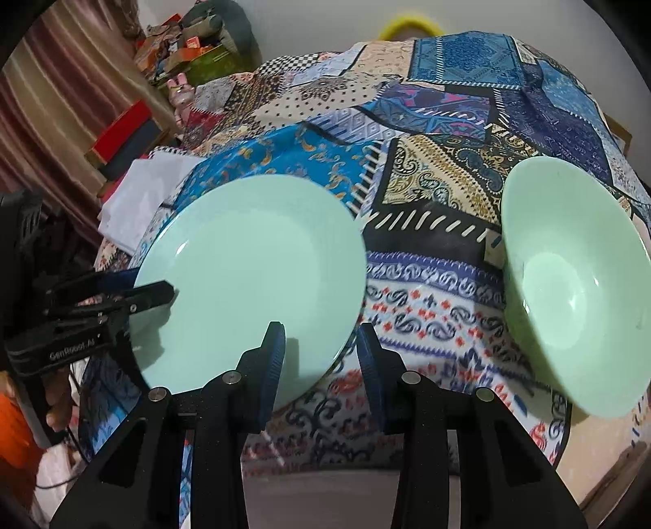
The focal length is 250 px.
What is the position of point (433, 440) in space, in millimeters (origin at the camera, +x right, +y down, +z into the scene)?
(29, 42, 47)

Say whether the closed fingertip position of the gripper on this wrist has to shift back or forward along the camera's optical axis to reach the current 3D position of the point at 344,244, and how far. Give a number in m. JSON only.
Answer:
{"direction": "forward", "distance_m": 0.019}

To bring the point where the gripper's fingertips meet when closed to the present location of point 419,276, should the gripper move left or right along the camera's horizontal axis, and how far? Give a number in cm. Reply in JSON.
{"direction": "right", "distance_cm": 5.4}

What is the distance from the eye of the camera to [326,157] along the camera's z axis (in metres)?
0.213

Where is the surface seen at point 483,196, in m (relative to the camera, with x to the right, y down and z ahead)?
(0.108, -0.049, 0.134)

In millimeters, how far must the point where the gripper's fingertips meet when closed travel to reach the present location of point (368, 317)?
28

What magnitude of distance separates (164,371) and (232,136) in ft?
2.004

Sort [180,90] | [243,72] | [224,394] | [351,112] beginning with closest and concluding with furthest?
1. [224,394]
2. [351,112]
3. [180,90]
4. [243,72]

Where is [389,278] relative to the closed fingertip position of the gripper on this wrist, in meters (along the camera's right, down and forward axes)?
(0.039, -0.032, 0.008)

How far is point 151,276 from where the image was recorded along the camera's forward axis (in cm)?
17.8

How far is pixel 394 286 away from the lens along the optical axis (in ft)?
0.439

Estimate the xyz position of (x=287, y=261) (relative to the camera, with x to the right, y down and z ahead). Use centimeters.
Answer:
(-2.0, -0.6, 15.9)

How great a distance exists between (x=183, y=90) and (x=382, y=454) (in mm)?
1007

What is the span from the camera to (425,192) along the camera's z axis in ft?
0.502

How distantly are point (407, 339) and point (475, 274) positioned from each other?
5.3 cm

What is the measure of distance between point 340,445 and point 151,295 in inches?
6.17

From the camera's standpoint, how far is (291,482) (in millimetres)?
81

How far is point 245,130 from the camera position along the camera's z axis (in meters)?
0.567

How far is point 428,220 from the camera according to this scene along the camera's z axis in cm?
14.3

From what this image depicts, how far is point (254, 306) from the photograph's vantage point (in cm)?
15.1

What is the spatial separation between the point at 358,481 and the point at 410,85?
0.537 metres

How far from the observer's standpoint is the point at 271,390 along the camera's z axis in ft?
0.258

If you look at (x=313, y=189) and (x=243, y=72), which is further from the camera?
(x=243, y=72)

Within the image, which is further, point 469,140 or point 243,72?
point 243,72

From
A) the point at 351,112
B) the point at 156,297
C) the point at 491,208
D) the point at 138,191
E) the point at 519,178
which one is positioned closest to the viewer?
the point at 519,178

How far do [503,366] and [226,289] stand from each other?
0.561 feet
